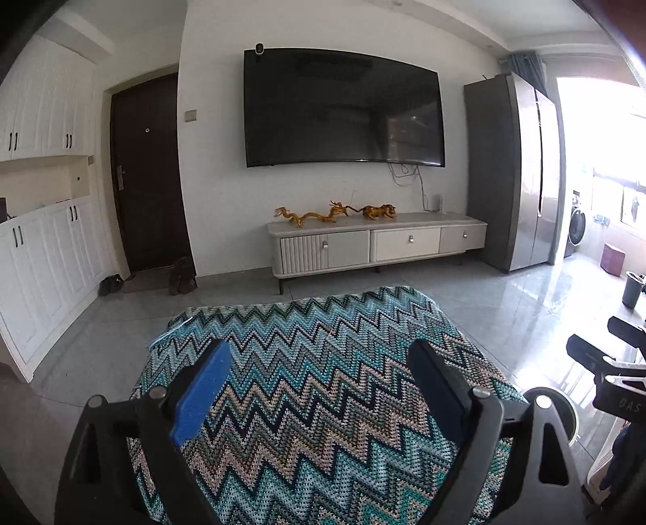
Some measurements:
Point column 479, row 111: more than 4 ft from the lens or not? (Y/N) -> Y
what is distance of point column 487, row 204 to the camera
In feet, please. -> 5.9 ft
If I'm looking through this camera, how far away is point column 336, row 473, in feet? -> 0.7 ft
